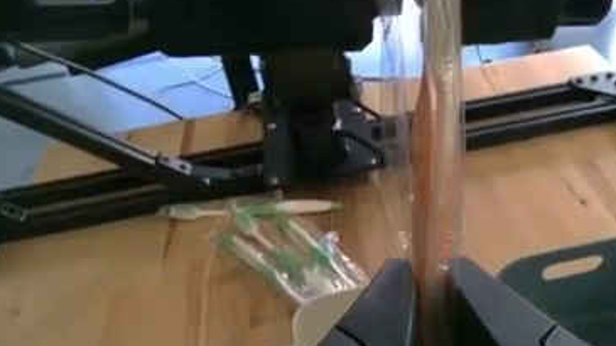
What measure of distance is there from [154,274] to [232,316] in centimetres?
10.4

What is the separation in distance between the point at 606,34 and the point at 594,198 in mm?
2270

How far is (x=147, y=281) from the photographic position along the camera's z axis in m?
0.545

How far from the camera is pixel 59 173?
699mm

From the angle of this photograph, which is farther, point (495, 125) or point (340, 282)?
point (495, 125)

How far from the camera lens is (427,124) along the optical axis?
3.77 inches

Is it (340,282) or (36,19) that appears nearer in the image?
(36,19)

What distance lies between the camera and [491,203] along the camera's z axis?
21.07 inches

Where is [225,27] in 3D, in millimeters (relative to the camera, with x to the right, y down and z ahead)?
(-19, -34, 132)

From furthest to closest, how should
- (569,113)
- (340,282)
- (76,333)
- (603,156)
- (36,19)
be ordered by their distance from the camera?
(569,113) > (603,156) > (76,333) > (340,282) > (36,19)

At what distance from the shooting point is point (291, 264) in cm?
51.0

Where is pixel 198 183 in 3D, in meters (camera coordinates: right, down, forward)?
(-0.115, 0.011, 0.605)

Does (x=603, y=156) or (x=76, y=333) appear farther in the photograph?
(x=603, y=156)

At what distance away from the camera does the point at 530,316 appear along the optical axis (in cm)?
7.3

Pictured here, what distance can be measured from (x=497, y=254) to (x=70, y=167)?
518 mm

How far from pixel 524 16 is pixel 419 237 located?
4.5 centimetres

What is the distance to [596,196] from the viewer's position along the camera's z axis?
514 mm

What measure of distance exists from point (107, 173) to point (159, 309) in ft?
0.726

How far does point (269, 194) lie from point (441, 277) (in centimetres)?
51.3

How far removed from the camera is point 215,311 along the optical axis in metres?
0.498

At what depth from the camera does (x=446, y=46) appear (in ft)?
0.301

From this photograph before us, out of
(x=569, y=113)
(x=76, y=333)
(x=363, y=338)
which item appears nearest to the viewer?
(x=363, y=338)

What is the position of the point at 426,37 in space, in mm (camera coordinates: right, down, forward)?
(20, -23, 91)
